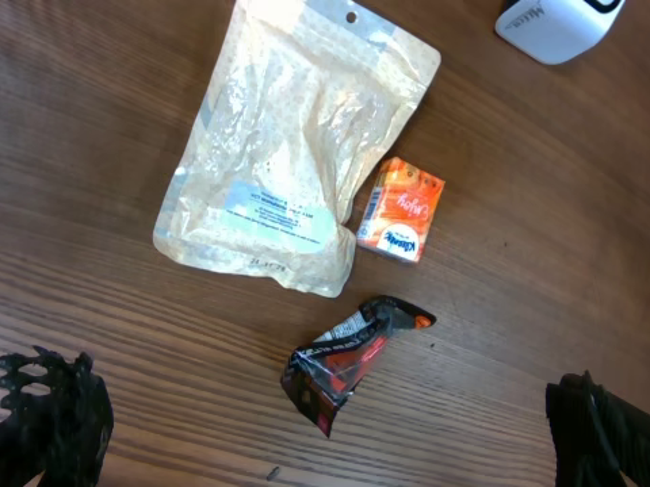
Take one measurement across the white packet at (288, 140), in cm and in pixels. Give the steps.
Physical span ≈ 13.4 cm
Opposite edges: (200, 108), (370, 170)
Span in pixels = √((370 − 200)² + (170 − 108)²) = 181 px
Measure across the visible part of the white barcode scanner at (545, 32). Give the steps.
Physical span ≈ 9.0 cm
Opposite edges: (499, 32), (605, 32)
Span in pixels = 605 − 499 = 106 px
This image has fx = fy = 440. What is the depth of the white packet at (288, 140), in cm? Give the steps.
Depth = focal length × physical span ÷ span in pixels = 440 × 13.4 ÷ 181 = 32.6 cm
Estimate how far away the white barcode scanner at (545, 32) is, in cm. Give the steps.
Depth = focal length × physical span ÷ span in pixels = 440 × 9.0 ÷ 106 = 37.4 cm
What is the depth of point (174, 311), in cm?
31.9
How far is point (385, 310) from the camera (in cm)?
36.0
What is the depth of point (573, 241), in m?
0.467
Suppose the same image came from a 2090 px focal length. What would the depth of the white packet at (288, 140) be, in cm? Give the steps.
Depth = focal length × physical span ÷ span in pixels = 2090 × 13.4 ÷ 181 = 154.7 cm
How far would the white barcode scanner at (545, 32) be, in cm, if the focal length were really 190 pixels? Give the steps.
Depth = focal length × physical span ÷ span in pixels = 190 × 9.0 ÷ 106 = 16.1 cm
